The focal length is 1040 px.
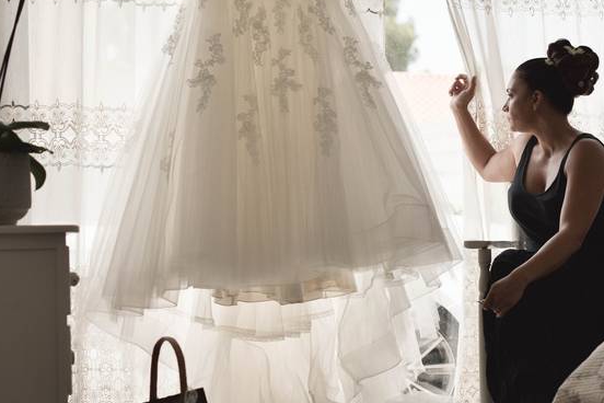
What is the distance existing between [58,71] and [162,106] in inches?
24.9

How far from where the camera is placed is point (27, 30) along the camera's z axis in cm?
339

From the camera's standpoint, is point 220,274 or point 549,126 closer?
point 220,274

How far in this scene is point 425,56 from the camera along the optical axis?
4.18m

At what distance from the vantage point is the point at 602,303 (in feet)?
9.93

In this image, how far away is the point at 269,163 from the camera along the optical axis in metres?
2.86

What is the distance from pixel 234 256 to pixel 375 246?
37 centimetres

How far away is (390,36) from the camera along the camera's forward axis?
4.26m

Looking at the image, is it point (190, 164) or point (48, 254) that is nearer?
point (48, 254)

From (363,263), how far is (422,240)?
0.18 meters

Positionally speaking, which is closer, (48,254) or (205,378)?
(48,254)

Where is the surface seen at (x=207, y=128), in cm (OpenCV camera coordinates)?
(-26, -20, 285)

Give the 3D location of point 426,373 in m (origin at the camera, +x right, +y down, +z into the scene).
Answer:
(0.47, 0.65, 3.96)

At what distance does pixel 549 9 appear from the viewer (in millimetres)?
3856

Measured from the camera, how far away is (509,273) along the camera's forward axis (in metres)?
3.15

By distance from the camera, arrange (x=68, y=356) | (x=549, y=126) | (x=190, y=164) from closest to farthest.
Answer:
(x=68, y=356), (x=190, y=164), (x=549, y=126)

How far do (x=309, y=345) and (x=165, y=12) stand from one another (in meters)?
1.21

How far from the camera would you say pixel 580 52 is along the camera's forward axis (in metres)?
3.41

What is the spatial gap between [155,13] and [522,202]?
4.43ft

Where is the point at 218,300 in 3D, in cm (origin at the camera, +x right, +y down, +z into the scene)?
(-23, 27, 285)

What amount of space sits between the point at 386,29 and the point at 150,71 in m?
1.32

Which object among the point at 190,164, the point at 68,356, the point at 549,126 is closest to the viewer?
the point at 68,356

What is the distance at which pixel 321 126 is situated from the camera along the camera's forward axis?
9.50 ft
